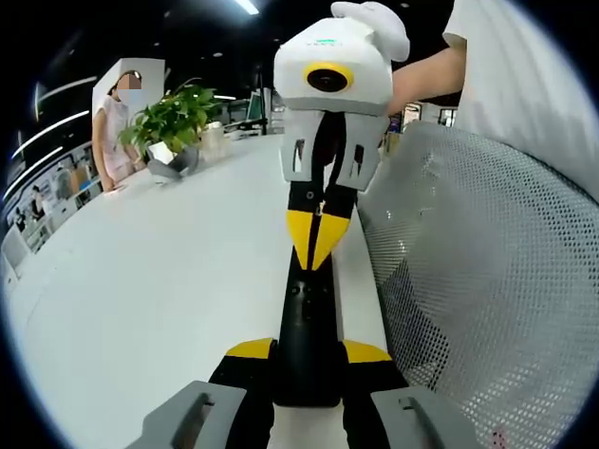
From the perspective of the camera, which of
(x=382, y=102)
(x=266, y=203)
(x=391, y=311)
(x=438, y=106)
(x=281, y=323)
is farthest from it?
(x=438, y=106)

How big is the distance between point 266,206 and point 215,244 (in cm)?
11.0

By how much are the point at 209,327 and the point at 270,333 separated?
5.1 centimetres

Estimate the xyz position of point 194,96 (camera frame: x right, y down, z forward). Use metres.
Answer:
(-0.350, -0.428, 0.495)

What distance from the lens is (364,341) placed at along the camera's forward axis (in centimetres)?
12.0

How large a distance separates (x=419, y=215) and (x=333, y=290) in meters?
0.11

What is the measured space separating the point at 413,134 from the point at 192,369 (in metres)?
0.34

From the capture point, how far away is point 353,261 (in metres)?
0.20

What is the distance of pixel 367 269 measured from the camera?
185 mm

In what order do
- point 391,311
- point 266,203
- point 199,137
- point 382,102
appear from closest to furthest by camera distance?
point 382,102
point 391,311
point 266,203
point 199,137

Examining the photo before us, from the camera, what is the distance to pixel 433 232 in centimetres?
14.6

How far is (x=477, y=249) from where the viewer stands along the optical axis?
0.323 ft

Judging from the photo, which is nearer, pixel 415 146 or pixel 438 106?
pixel 415 146

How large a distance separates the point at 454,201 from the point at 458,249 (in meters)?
0.04

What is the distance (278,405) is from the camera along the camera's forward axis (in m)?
0.08

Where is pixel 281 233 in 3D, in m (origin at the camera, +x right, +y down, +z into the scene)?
(-0.022, 0.010, 0.246)

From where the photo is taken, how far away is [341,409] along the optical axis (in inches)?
3.07

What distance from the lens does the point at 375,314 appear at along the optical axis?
0.457 ft

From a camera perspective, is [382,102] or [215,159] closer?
[382,102]

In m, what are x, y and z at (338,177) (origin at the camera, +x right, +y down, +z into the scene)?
(0.029, -0.036, 0.148)

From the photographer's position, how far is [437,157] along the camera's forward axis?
0.16 metres

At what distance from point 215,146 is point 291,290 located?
611 mm

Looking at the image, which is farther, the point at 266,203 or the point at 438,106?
the point at 438,106
